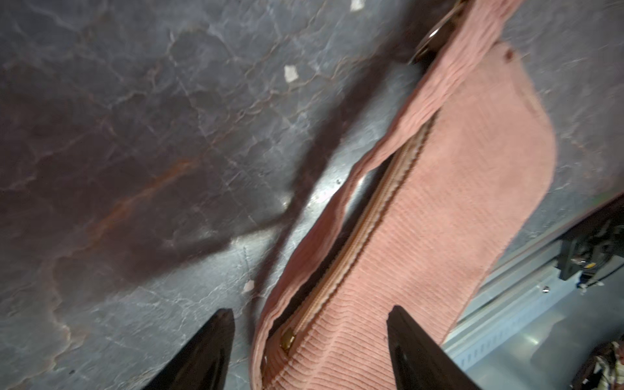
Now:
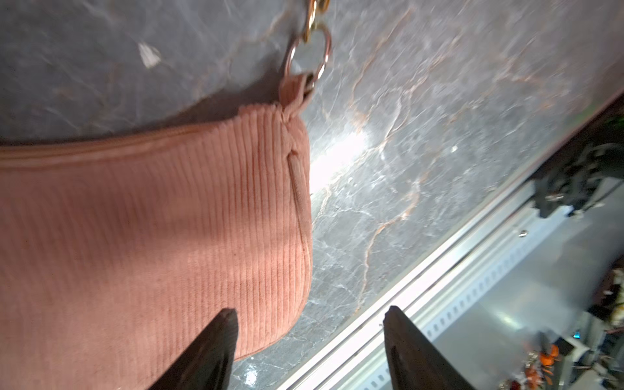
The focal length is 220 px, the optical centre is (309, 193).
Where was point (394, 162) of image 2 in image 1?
hidden
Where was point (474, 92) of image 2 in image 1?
hidden
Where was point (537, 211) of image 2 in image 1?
[559, 271]
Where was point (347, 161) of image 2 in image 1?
hidden
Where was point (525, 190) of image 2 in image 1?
[553, 248]
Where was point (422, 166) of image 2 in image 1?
hidden
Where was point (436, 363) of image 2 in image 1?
on the gripper
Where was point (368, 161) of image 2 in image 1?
hidden
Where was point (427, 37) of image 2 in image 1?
[532, 79]
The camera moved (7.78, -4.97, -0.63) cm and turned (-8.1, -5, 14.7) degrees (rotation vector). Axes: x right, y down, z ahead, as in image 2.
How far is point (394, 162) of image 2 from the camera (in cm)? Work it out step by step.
In image 1: hidden, so can't triangulate
Depth by eye: about 16.8 cm
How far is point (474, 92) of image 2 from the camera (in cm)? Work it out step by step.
In image 1: hidden, so can't triangulate
Depth by eye: about 17.3 cm
